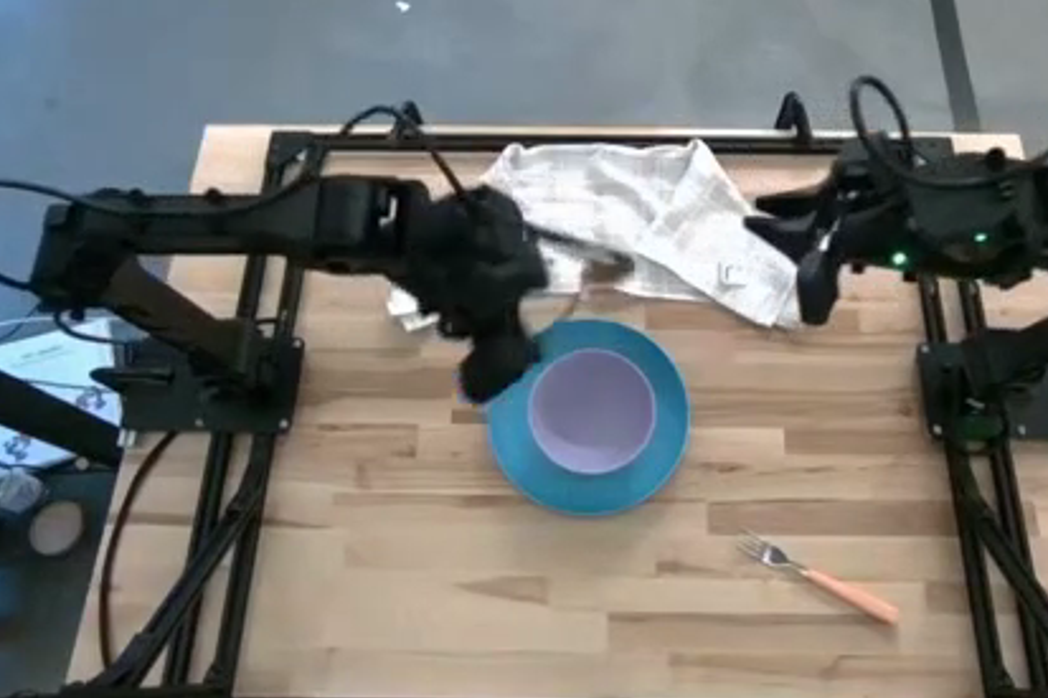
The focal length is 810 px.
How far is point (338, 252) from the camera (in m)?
0.623
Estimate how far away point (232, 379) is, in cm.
89.5
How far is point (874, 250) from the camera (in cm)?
62.5
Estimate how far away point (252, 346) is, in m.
0.921
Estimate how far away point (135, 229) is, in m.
0.628
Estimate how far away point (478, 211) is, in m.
0.636
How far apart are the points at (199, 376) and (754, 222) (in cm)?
62.9
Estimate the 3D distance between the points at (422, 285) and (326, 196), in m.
0.112
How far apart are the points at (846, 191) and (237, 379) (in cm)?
68.2
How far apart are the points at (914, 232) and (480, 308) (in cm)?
36.7
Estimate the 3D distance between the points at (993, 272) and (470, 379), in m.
0.418
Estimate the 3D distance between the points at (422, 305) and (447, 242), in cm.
9.6
